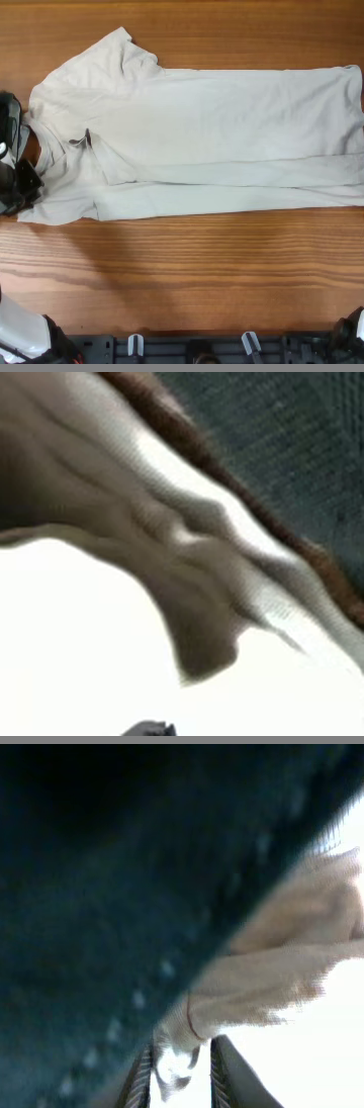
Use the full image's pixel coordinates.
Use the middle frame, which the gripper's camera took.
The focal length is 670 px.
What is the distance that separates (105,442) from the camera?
100 millimetres

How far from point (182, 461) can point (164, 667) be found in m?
0.036

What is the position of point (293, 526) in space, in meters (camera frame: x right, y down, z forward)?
(0.015, -0.004, 0.089)

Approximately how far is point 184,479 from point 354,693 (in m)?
0.043

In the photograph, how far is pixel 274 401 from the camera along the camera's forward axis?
0.076 m

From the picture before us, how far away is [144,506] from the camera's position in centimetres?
10.2

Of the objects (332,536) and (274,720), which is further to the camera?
(274,720)

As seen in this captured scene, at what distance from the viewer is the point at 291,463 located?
8.0 cm

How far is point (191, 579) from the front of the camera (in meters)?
0.104

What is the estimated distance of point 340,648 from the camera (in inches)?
3.96

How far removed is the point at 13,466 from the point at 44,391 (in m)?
0.012

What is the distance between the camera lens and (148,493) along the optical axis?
10.1cm

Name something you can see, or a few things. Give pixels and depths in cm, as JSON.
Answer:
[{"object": "hem", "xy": [197, 573], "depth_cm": 10.3}]

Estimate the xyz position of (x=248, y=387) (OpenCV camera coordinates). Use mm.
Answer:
(8, -19, 77)

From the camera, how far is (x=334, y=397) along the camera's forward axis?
2.78 inches
